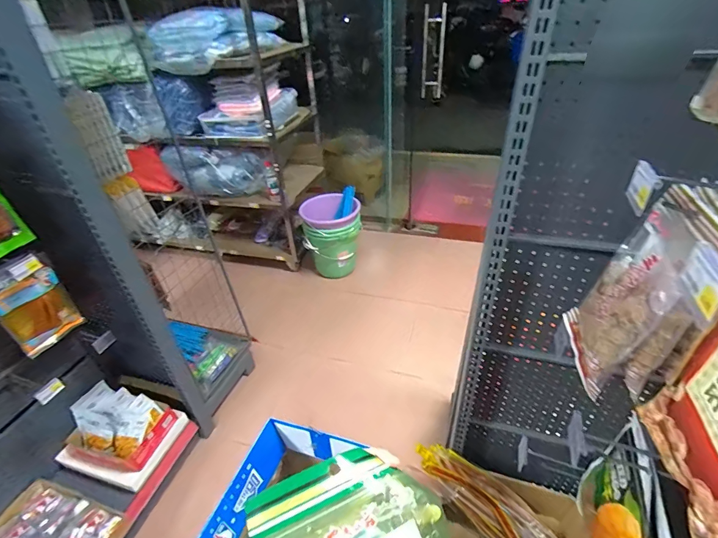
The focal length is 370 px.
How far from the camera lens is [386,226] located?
2.580 metres

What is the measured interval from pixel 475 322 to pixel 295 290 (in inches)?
49.82

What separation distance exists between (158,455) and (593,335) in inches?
54.51

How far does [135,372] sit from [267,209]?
116.2 cm

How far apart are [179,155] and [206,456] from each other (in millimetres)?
1439

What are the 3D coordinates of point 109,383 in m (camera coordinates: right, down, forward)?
(-0.920, 0.425, 1.351)

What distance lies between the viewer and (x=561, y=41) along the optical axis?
0.518 metres

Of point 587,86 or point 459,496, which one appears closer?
point 587,86

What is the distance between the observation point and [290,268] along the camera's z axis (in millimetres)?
2319

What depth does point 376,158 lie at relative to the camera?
9.197 feet

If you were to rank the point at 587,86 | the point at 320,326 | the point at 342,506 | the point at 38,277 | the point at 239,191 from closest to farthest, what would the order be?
the point at 342,506 → the point at 587,86 → the point at 38,277 → the point at 320,326 → the point at 239,191

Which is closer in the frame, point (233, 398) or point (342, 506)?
point (342, 506)

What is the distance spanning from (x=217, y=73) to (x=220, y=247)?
0.997m

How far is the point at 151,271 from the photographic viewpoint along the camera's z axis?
3.782ft

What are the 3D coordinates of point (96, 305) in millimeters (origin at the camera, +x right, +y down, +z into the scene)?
(-852, 118, 1188)

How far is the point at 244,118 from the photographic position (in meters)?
1.857

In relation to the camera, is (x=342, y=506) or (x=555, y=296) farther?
(x=555, y=296)

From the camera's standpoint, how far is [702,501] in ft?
1.148

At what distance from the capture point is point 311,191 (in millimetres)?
2250

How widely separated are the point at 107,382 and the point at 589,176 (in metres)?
1.603

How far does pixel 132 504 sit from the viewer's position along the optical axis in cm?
114.1

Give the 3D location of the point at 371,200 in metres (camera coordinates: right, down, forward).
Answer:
(0.098, -0.530, 2.852)

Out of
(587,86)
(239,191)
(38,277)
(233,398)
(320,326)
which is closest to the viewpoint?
(587,86)
